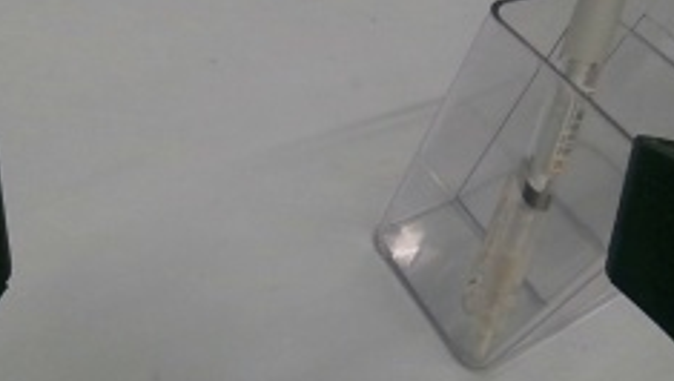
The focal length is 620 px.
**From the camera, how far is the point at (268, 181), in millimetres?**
238 millimetres

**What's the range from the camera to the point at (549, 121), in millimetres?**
157 millimetres

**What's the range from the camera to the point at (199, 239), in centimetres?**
21.5 centimetres

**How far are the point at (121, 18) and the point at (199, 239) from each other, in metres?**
0.122 metres

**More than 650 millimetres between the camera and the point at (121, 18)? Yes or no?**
no

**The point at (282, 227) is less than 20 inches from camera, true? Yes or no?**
yes

